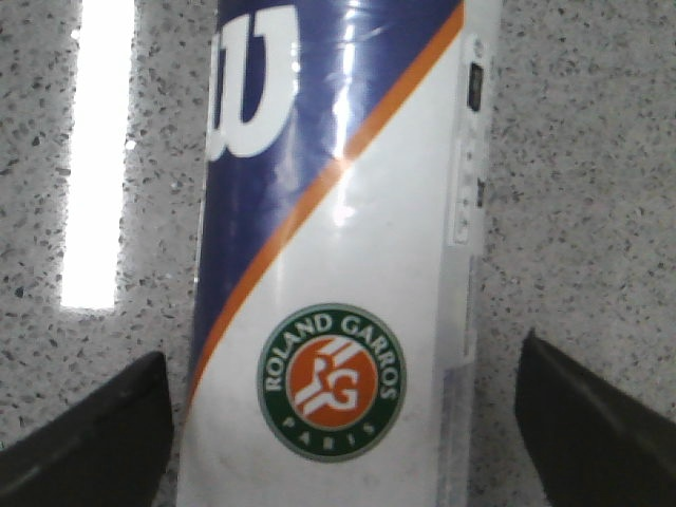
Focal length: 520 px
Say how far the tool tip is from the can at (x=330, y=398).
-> 1.7 centimetres
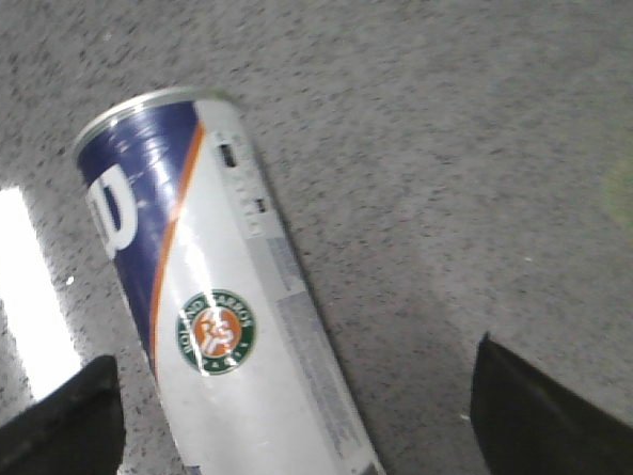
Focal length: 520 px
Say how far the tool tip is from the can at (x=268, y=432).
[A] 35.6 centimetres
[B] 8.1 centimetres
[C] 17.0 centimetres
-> B
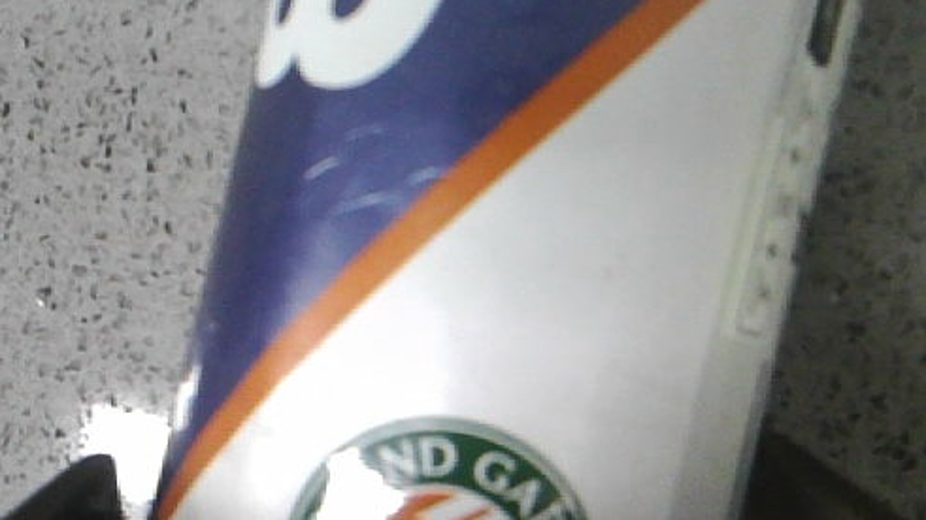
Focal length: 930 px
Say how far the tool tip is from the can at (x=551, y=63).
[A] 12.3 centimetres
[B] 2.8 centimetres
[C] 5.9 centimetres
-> C
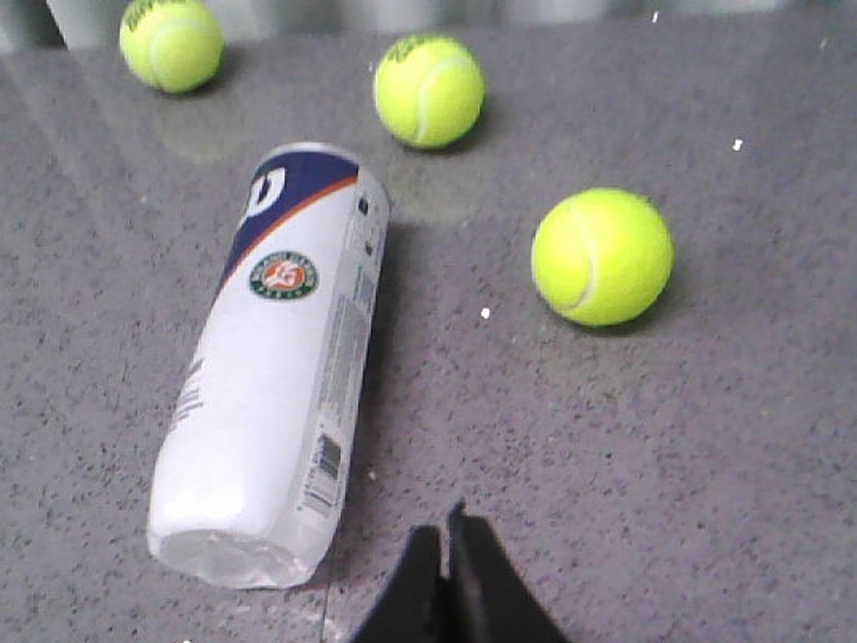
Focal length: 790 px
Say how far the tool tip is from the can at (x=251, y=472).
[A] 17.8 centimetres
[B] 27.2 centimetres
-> A
